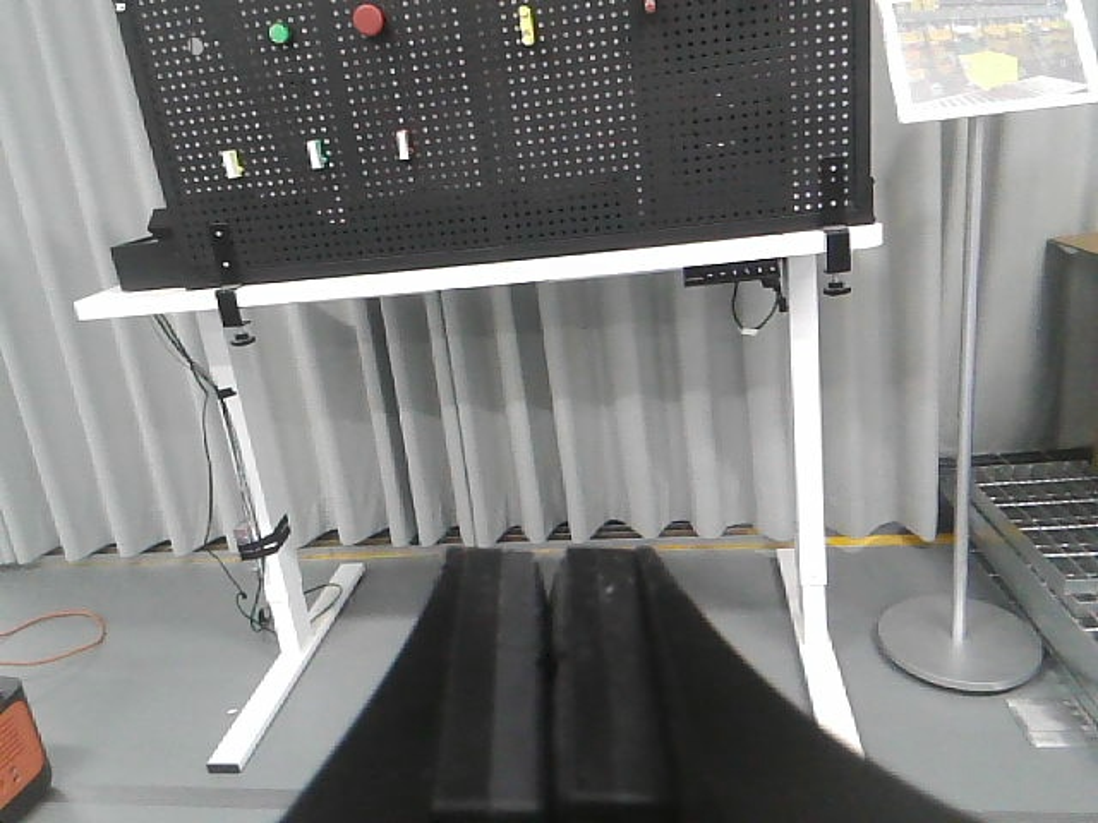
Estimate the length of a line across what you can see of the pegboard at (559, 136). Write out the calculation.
Real size ≈ 98.2 cm
Edge pixels: (152, 143), (867, 131)
Size in the image = sqrt((867 - 152)^2 + (143 - 131)^2) = 715 px
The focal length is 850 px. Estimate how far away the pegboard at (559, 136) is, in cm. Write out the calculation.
Distance = focal length * real size / size in the image = 850 * 98.2 / 715 = 116.7 cm
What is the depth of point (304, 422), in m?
2.157
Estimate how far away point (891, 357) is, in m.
1.875
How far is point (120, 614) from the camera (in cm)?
207.4
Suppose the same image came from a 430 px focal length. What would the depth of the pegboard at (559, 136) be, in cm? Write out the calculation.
Distance = focal length * real size / size in the image = 430 * 98.2 / 715 = 59.1 cm
